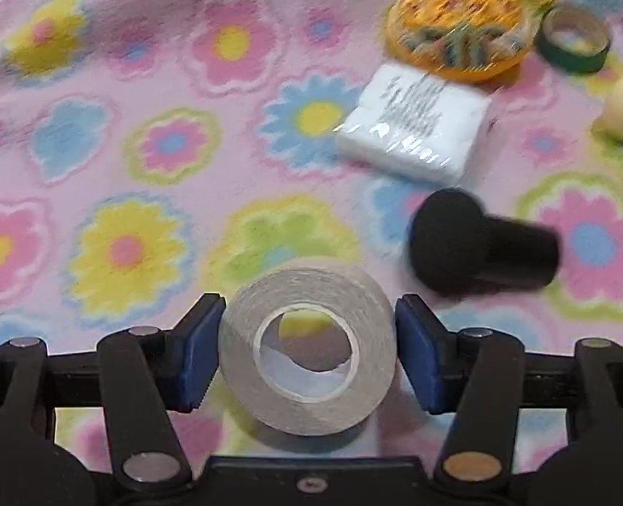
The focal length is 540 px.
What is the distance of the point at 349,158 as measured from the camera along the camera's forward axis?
0.824 feet

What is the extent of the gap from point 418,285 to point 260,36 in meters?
0.183

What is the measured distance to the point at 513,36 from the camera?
25.4 centimetres

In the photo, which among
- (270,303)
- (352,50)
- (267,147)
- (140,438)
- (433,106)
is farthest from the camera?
(352,50)

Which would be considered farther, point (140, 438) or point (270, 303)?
point (270, 303)

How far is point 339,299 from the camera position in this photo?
137 mm

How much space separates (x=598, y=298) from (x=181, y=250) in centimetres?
16.8

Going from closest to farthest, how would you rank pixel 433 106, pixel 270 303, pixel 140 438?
pixel 140 438
pixel 270 303
pixel 433 106

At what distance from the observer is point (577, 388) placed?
9.1 cm

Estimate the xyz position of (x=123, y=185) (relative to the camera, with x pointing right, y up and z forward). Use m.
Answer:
(-0.089, 0.031, 0.246)

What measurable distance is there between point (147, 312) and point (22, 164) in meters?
0.126

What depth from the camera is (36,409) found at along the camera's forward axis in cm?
7.9

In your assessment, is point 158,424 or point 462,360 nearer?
point 158,424

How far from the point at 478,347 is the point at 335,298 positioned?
44 millimetres

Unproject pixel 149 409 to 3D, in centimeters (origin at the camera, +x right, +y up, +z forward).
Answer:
(-2.4, -2.4, 7.8)

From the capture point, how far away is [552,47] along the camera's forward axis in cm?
28.1

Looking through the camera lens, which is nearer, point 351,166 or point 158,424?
point 158,424

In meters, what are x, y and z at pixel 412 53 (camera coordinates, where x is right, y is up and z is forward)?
(0.053, 0.103, 0.267)

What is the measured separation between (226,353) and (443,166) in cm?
12.7

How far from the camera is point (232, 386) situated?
0.462ft

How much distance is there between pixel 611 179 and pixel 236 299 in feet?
0.615

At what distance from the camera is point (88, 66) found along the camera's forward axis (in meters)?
0.290

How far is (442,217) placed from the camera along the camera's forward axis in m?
0.183
